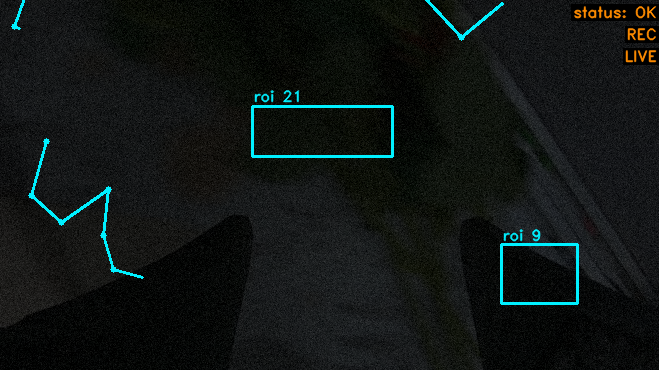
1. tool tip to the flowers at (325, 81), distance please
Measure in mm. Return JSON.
{"answer_mm": 84}
